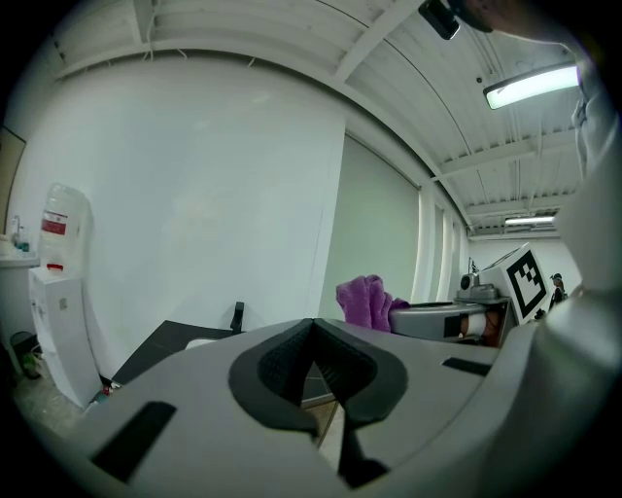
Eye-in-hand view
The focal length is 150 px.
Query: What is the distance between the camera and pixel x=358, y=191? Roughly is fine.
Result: Roughly 133 cm from the viewpoint.
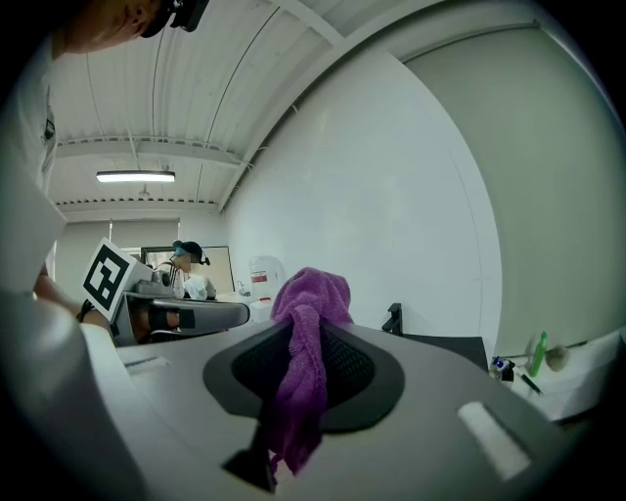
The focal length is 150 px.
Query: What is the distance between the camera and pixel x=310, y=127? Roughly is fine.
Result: Roughly 109 cm from the viewpoint.
